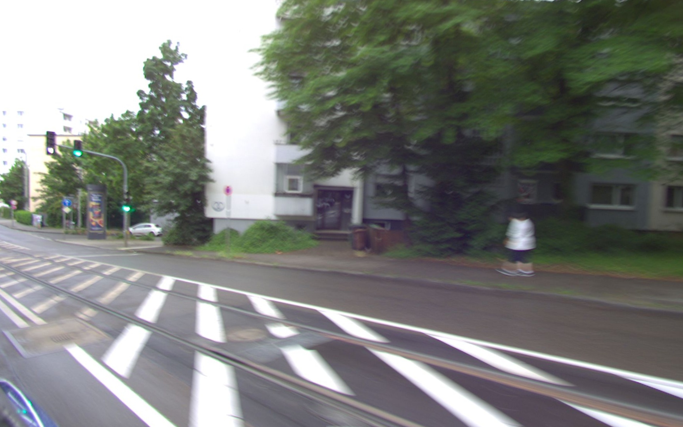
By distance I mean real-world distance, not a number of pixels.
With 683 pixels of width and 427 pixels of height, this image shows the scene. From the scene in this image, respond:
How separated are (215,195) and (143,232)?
26.5 meters

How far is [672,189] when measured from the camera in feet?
71.6

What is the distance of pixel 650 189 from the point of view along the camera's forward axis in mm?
21362

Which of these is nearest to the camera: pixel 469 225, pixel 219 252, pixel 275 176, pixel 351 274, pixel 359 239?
pixel 351 274

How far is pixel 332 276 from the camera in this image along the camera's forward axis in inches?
417

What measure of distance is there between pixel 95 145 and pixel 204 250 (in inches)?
873

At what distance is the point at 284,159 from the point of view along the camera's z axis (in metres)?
20.9

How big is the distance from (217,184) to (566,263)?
17.7 meters

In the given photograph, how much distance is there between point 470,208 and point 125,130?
24817mm

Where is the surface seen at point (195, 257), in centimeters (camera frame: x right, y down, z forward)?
(-649, 191, 1718)

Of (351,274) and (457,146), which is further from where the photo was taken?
(457,146)

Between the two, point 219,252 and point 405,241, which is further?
point 219,252

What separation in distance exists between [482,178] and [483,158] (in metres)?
1.35

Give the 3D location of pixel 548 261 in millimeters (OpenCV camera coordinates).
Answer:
(5798, 1311, 10852)

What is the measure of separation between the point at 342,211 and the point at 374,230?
6105mm

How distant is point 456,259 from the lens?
12.0 meters

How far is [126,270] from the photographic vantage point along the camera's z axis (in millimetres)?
11939

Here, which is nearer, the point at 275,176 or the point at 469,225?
the point at 469,225

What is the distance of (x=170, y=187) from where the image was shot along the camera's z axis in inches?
893

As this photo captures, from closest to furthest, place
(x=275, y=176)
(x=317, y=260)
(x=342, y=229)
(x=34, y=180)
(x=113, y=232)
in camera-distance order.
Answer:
(x=317, y=260) → (x=275, y=176) → (x=342, y=229) → (x=113, y=232) → (x=34, y=180)

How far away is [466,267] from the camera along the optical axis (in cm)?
1082

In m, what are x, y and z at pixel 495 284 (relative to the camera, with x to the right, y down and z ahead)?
(3.37, 1.51, 8.46)

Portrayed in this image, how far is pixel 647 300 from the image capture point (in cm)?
673
